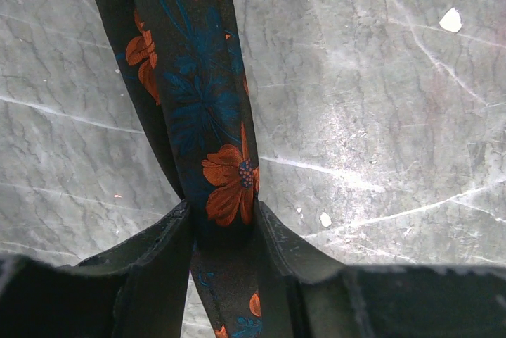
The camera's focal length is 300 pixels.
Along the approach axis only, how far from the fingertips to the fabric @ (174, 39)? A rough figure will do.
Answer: around 28 millimeters
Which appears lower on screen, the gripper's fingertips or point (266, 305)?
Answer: point (266, 305)
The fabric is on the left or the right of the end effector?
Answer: left
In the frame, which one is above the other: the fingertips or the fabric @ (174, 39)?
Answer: the fabric @ (174, 39)
